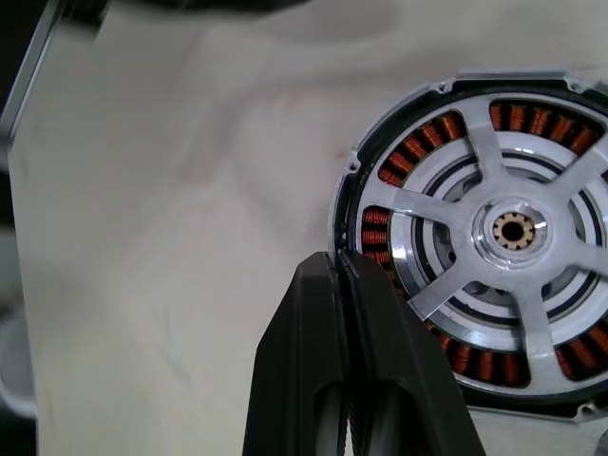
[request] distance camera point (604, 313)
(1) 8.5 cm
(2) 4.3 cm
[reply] 1
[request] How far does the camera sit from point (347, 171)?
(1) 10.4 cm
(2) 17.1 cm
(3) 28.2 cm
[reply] 1
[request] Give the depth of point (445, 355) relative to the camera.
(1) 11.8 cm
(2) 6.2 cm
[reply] 2
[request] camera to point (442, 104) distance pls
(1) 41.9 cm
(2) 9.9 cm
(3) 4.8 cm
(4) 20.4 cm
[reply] 2
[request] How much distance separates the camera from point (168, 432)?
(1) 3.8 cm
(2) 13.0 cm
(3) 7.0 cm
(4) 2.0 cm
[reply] 2
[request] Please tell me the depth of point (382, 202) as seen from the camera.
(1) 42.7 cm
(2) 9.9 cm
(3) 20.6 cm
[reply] 2
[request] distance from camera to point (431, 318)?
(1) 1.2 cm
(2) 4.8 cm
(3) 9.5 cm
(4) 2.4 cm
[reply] 3
